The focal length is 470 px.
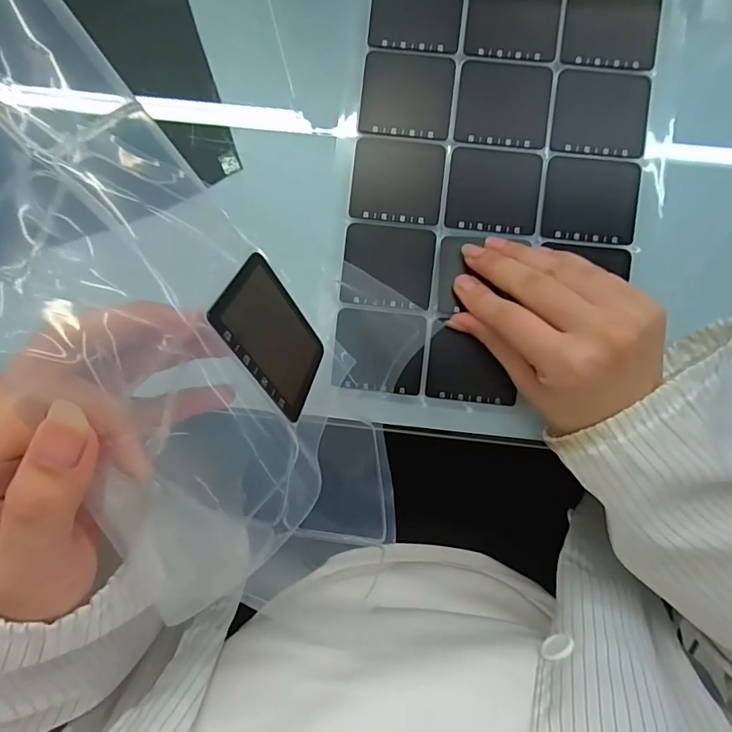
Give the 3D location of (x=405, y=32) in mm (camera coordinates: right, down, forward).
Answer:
(23, -205, 294)

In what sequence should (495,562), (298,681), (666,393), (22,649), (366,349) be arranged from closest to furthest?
1. (22,649)
2. (298,681)
3. (666,393)
4. (366,349)
5. (495,562)

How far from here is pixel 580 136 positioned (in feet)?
0.964

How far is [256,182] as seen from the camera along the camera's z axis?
0.986 feet

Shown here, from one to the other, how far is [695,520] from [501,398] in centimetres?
11.2

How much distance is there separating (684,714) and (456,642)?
0.107 metres

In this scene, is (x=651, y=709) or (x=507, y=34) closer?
(x=651, y=709)

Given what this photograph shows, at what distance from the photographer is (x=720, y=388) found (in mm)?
253

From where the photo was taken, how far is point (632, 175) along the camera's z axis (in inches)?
11.57

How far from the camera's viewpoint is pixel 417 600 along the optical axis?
0.316 metres

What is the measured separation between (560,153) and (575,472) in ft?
0.626

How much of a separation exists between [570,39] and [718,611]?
0.335 meters

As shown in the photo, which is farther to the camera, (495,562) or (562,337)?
(495,562)

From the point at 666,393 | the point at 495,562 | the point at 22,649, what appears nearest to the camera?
the point at 22,649

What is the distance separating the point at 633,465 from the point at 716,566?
6.8 cm

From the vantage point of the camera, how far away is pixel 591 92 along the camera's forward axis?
29.4cm

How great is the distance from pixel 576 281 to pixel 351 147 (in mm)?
156

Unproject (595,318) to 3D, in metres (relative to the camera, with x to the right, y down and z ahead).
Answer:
(0.108, -0.022, 0.226)

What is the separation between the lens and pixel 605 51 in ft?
0.962

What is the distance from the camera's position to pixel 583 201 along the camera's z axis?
0.293 meters

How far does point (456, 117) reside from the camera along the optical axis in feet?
0.967

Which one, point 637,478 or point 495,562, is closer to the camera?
point 637,478

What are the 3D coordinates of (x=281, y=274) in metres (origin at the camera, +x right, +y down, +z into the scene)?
(-0.054, -0.057, 0.294)
